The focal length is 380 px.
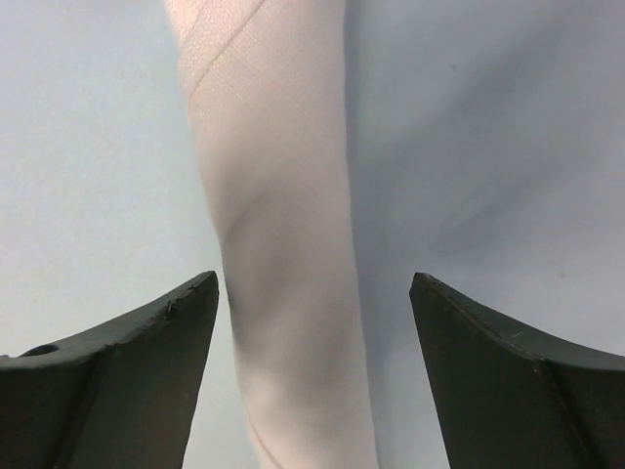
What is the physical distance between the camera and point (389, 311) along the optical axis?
0.17m

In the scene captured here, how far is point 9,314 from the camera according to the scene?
0.21 meters

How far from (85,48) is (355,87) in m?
0.12

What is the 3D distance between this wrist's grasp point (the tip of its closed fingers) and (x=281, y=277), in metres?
0.01

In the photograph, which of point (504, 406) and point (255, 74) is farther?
point (255, 74)

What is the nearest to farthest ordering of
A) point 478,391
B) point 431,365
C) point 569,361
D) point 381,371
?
point 569,361 < point 478,391 < point 431,365 < point 381,371

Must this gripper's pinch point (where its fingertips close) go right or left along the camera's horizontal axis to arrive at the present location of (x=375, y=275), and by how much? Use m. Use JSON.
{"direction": "right", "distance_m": 0.026}

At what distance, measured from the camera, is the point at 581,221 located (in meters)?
0.14

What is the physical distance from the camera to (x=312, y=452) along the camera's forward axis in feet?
0.55

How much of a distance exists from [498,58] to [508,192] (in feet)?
0.16

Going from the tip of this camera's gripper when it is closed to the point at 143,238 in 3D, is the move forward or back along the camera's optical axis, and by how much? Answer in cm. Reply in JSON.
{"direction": "forward", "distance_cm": 3.1}

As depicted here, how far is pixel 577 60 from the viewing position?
12.6 centimetres

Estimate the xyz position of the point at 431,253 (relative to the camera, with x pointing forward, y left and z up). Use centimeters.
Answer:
(15.6, -4.6, -0.7)

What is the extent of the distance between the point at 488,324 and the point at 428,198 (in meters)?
0.07

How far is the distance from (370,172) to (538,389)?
0.10m

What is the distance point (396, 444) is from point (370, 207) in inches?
4.72

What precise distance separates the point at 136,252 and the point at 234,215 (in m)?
0.07

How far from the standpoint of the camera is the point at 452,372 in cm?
10.6

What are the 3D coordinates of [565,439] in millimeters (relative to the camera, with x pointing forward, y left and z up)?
(61, -40, -33)

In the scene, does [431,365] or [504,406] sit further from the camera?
[431,365]

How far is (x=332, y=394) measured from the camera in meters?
0.17

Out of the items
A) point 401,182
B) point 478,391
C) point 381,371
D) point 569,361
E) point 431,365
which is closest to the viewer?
point 569,361

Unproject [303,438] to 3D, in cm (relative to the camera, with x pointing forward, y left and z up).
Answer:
(16.6, 0.6, -8.8)

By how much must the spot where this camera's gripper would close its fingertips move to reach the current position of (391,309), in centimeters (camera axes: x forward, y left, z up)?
(1.7, -3.3, -1.4)

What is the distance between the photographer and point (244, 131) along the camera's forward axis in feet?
0.46

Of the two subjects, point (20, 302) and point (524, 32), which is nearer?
point (524, 32)

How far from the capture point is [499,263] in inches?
5.95
